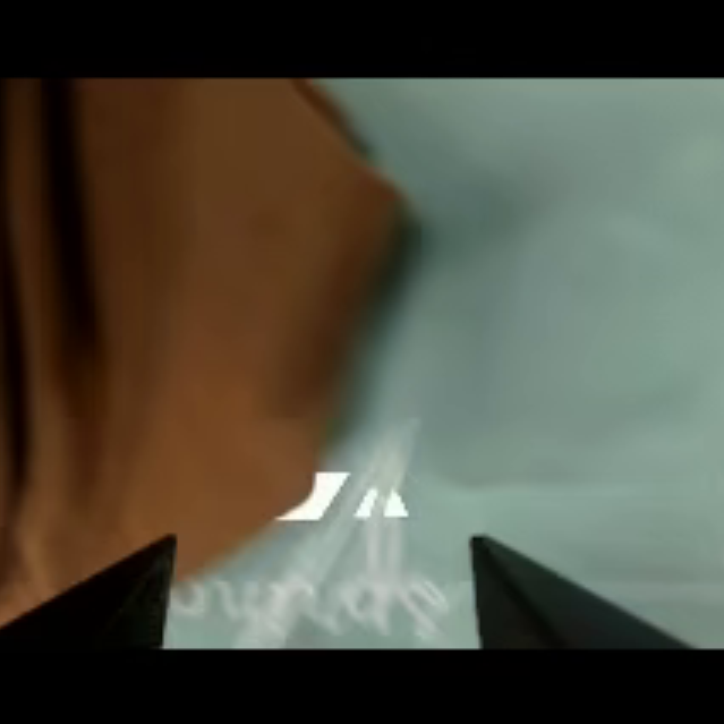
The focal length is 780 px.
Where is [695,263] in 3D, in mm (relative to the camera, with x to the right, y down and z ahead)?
(58, -17, 142)

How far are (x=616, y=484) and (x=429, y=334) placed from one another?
52mm

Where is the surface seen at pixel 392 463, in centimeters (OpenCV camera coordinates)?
(0.8, 2.5, 19.2)

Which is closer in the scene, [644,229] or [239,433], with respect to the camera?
[644,229]

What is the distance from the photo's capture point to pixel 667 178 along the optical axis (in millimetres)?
136

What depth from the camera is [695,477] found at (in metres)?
0.164

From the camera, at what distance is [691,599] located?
18.1 centimetres

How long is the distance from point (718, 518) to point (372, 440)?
0.253 ft

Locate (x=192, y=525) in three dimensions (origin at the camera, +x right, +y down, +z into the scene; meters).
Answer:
(-0.052, 0.050, 0.235)

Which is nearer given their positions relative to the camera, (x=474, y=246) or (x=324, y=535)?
(x=474, y=246)

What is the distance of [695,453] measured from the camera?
0.161 meters

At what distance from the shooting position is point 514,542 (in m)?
0.191

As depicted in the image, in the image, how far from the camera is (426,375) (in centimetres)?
17.4

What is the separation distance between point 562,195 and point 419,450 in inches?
2.76

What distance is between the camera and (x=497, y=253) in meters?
0.153

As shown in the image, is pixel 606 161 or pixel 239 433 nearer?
pixel 606 161

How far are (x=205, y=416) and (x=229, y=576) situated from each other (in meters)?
0.065

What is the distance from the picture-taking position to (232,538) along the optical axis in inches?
9.12

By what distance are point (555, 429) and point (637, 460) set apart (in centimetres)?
1.8

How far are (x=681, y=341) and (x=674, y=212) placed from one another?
0.99 inches

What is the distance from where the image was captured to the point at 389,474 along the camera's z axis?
0.637 ft
